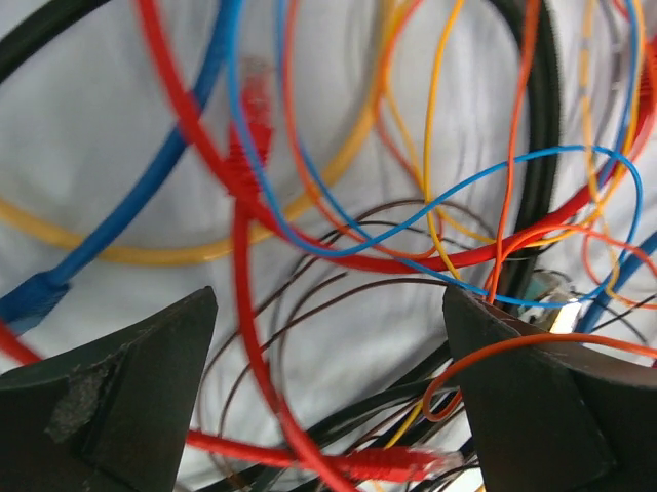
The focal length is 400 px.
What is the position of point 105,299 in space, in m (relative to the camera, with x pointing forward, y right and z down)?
(0.142, -0.081, 0.018)

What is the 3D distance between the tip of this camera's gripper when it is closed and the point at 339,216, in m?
0.03

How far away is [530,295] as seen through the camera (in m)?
0.17

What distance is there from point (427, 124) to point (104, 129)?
10.9cm

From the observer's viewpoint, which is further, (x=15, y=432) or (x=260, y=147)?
(x=260, y=147)

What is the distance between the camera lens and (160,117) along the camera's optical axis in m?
0.13

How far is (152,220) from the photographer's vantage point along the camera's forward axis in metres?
0.14

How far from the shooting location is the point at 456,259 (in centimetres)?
15.5

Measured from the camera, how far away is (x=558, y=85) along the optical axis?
14.7cm

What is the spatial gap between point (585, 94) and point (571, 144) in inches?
0.76

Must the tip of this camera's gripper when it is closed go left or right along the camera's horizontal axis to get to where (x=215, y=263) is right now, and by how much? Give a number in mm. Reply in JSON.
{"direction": "left", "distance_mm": 41}

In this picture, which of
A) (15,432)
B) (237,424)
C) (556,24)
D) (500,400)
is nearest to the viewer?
(15,432)

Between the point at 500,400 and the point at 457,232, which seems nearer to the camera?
the point at 500,400

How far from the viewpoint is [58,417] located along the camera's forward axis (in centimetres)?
6.3

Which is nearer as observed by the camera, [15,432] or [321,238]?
[15,432]

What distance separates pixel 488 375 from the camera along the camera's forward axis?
0.343 feet

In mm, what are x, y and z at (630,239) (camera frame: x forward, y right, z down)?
(185, 139, -5)

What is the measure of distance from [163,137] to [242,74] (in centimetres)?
3.3

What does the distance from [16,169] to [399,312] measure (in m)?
0.14

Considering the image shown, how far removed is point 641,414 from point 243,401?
14.7 cm

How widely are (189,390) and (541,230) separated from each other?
0.455 feet

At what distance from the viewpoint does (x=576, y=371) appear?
70mm

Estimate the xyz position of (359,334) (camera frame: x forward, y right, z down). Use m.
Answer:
(0.173, 0.012, 0.037)

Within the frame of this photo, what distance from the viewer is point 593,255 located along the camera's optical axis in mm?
188

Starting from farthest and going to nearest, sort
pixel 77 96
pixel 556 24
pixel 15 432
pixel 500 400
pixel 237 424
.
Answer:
pixel 237 424 > pixel 556 24 > pixel 77 96 > pixel 500 400 > pixel 15 432

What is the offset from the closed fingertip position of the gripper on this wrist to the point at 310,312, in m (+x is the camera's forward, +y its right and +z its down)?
(0.014, -0.007, 0.008)

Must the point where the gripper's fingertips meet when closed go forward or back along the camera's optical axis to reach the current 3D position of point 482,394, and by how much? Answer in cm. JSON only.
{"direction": "back", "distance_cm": 4.0}
